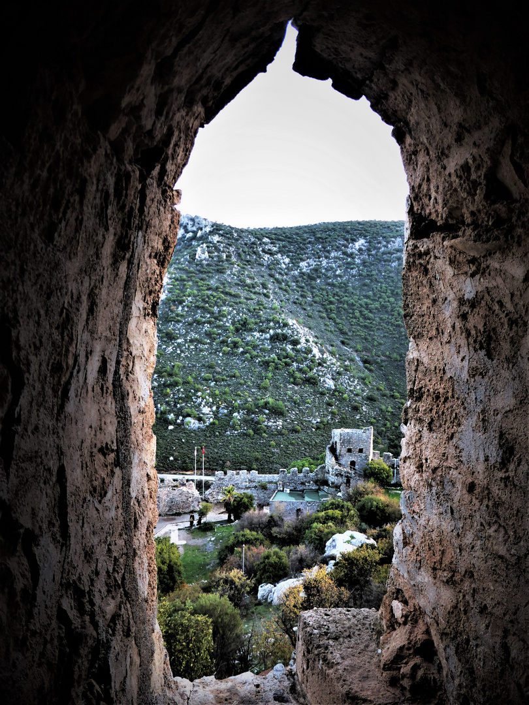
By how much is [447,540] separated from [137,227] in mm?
3987

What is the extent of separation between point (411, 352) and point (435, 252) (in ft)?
3.61

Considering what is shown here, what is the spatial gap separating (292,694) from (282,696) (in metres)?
0.23

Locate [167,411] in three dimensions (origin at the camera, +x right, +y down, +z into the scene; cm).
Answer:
(-836, 510, 3288)

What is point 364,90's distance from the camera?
418 centimetres

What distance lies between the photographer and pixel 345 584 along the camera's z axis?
11938 mm

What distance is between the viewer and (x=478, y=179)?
2912 mm

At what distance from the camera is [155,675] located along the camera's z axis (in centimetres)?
385

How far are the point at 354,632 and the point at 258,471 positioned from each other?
2518cm

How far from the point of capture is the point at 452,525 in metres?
3.45

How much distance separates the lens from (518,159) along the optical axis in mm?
2521

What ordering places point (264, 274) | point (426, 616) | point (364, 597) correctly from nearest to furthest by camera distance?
point (426, 616) < point (364, 597) < point (264, 274)

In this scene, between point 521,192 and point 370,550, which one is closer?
point 521,192

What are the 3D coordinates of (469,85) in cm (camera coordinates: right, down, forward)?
(149, -194, 276)

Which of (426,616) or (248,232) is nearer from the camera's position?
(426,616)

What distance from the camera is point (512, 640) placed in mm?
2729

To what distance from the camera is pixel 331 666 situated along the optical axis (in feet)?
14.1

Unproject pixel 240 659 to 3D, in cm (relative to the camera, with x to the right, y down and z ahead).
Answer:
(-62, 783, 972)

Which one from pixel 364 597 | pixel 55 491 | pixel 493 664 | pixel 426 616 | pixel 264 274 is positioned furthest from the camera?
pixel 264 274

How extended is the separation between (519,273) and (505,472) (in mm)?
1484

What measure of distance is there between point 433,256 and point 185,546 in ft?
61.8

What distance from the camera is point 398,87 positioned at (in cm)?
366
